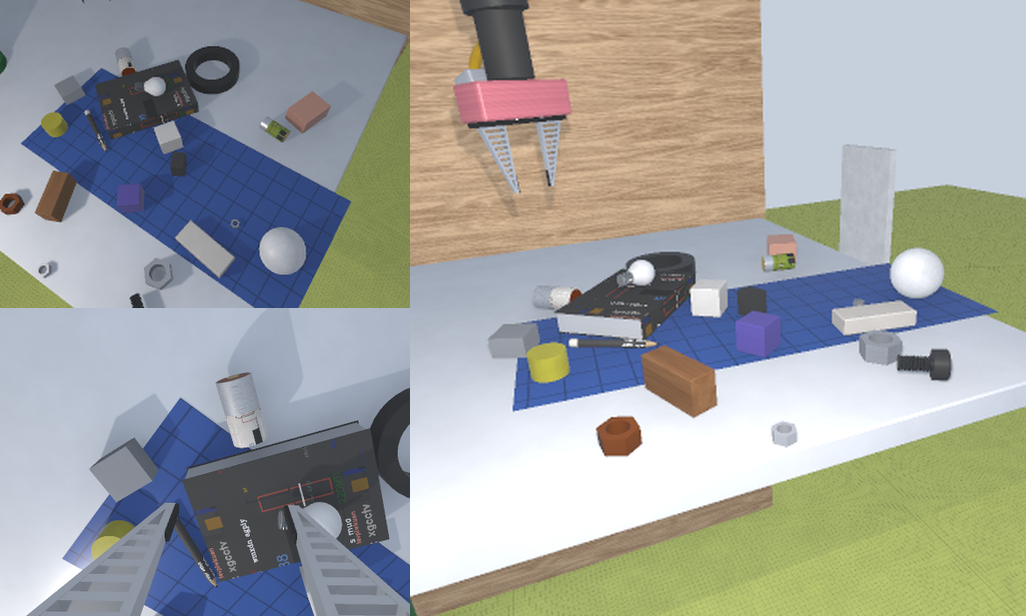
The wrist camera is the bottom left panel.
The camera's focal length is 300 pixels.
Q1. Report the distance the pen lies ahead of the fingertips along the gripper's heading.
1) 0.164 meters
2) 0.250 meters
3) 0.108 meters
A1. 1)

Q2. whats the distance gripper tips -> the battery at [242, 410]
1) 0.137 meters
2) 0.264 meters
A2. 1)

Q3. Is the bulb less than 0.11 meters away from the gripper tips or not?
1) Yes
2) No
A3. 2)

